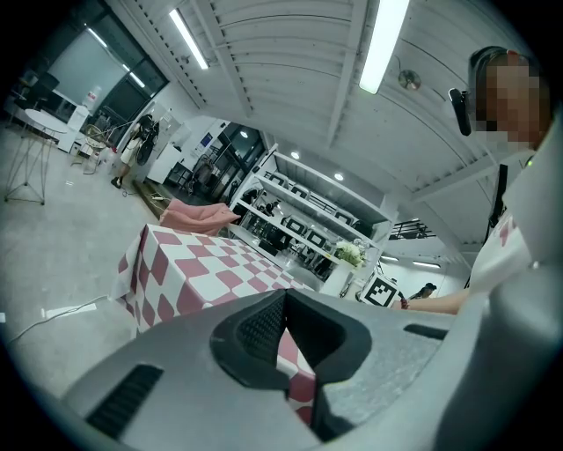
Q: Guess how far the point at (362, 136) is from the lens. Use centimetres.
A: 175.0 cm.
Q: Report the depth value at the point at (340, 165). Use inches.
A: 92.0 in.
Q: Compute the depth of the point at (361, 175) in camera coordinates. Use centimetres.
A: 223.5 cm.
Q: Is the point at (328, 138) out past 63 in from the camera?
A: Yes.
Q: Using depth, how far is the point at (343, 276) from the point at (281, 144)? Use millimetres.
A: 7671 mm.
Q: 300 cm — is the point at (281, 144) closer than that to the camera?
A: No.
